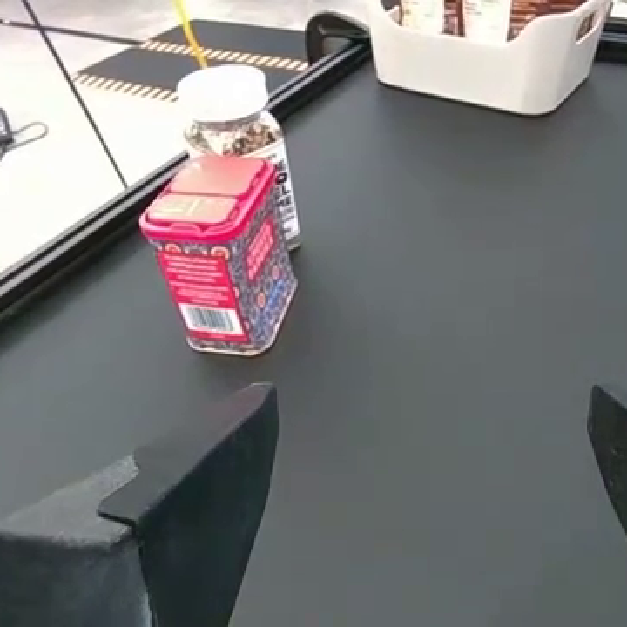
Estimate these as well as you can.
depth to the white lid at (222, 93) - 289 mm
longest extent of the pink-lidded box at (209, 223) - 100 mm
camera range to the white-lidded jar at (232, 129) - 290 mm
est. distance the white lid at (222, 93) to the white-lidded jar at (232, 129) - 20 mm
